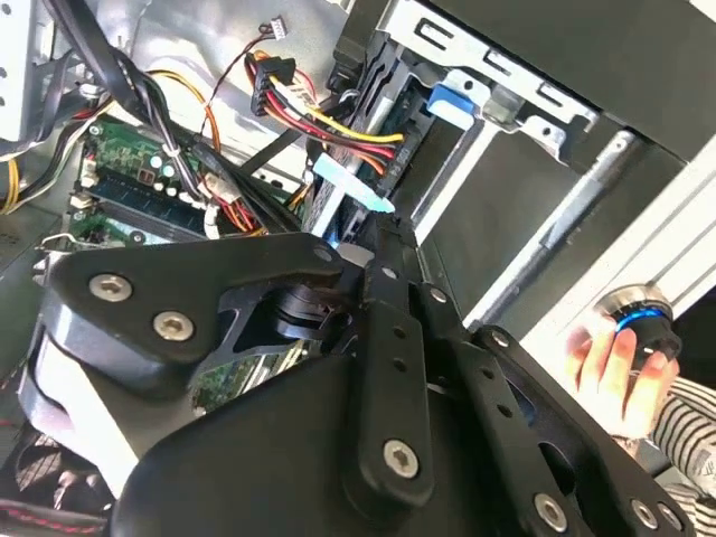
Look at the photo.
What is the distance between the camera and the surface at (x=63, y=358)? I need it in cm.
6.7cm
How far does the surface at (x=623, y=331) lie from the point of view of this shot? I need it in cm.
38.9cm
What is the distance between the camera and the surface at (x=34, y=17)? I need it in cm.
13.9cm
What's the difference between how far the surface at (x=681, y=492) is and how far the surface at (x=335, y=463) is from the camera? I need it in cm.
52.7cm
